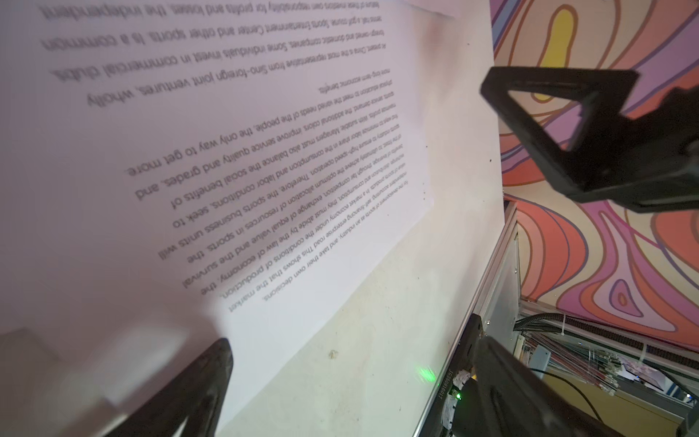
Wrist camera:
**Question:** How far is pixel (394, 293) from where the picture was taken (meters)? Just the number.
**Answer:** 0.193

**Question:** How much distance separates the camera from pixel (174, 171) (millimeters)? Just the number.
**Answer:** 85

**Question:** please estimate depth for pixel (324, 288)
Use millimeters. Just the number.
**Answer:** 141

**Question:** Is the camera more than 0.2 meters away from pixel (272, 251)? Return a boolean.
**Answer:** False

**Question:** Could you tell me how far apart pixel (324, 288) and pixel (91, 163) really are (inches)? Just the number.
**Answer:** 4.2

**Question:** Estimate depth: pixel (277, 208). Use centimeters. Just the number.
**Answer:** 11.3

